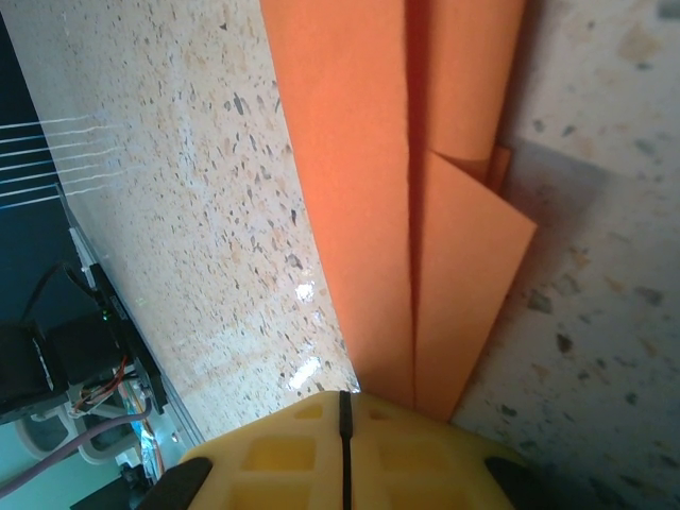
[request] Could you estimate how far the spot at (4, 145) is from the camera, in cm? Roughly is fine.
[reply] Roughly 53 cm.
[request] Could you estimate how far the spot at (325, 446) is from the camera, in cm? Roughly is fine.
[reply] Roughly 7 cm.
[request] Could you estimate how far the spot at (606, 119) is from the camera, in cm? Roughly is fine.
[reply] Roughly 4 cm.
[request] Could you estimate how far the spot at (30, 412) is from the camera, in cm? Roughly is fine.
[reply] Roughly 37 cm.
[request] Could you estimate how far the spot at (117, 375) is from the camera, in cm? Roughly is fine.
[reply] Roughly 43 cm.
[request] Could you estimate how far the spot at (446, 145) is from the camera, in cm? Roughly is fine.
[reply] Roughly 5 cm.
